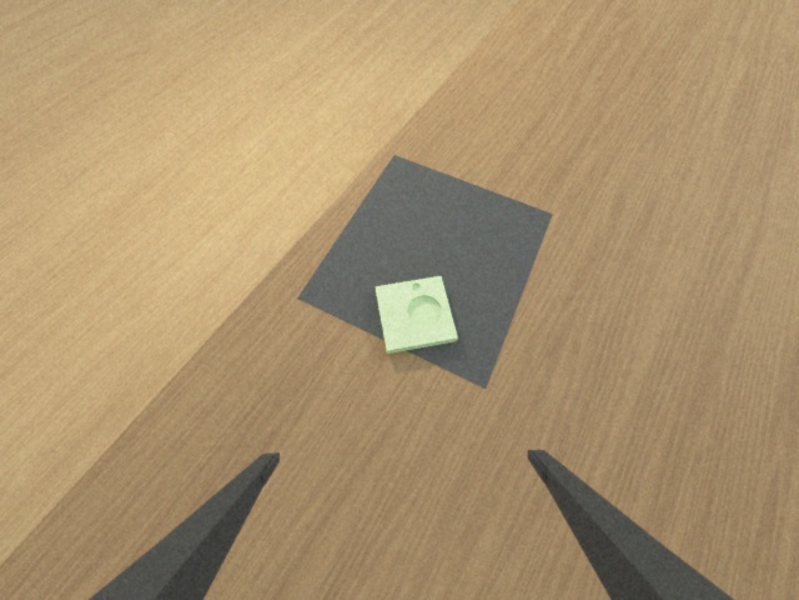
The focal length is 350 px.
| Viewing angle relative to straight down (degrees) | 24 |
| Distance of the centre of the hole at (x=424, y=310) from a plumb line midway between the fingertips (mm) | 189 |
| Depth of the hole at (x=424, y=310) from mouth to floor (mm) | 7 |
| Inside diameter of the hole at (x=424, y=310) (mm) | 49 |
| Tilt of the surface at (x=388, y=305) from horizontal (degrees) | 0 |
